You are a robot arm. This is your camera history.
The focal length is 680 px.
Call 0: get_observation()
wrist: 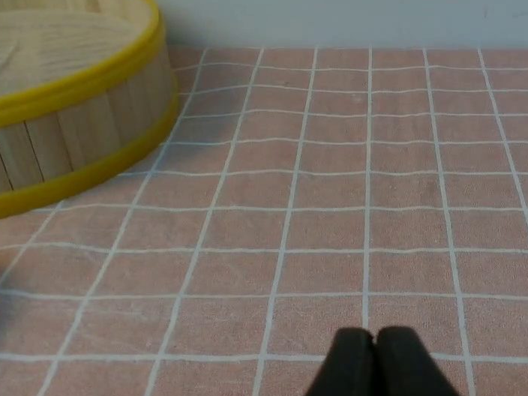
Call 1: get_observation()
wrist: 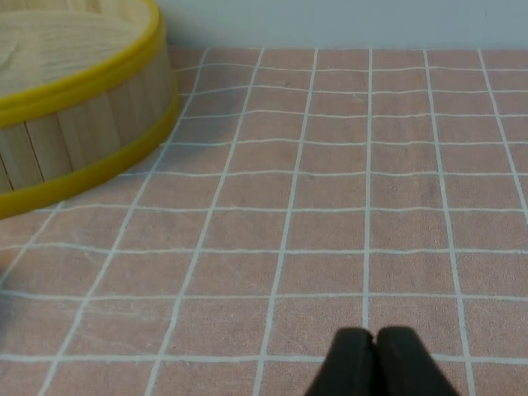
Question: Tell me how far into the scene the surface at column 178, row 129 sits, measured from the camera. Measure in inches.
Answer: 20.0 inches.

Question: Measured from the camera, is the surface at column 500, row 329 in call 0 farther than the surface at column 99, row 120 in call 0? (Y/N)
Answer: N

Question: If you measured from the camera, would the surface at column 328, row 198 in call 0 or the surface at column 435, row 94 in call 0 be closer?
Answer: the surface at column 328, row 198 in call 0

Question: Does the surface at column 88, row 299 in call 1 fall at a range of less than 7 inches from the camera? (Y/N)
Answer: N

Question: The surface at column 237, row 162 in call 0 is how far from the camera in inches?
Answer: Depth: 18.2 inches.

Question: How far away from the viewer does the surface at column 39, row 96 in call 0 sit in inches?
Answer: That's 16.2 inches.

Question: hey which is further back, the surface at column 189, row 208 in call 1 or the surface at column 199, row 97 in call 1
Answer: Probably the surface at column 199, row 97 in call 1.

